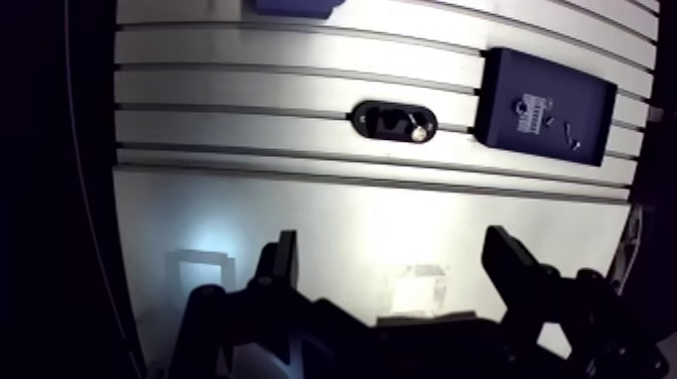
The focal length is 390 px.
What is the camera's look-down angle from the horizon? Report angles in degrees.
72 degrees
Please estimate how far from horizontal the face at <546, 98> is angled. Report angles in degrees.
2 degrees
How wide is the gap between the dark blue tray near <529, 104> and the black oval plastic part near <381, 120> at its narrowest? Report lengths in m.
0.050 m
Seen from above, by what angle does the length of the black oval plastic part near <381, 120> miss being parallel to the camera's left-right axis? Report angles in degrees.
6 degrees
